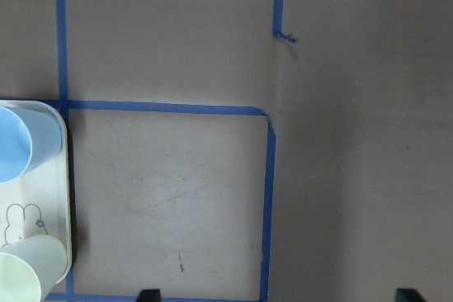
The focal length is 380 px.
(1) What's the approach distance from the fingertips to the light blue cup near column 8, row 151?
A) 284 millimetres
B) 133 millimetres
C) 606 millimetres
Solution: A
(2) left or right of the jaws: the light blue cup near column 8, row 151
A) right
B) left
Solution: B
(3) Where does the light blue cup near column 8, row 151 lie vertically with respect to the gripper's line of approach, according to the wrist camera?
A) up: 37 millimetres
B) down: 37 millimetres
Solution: A
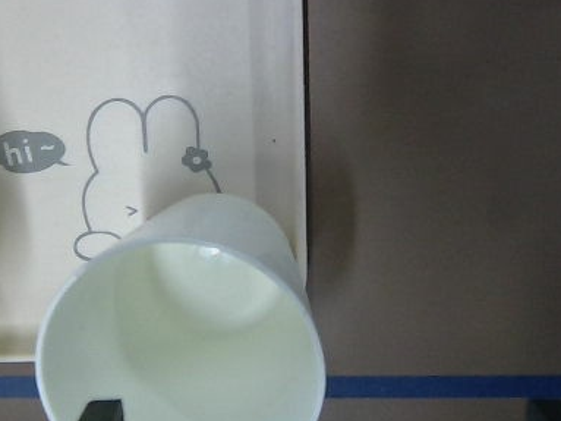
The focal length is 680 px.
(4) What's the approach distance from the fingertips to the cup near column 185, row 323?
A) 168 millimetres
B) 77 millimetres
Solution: B
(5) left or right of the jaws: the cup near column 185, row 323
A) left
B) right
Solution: A
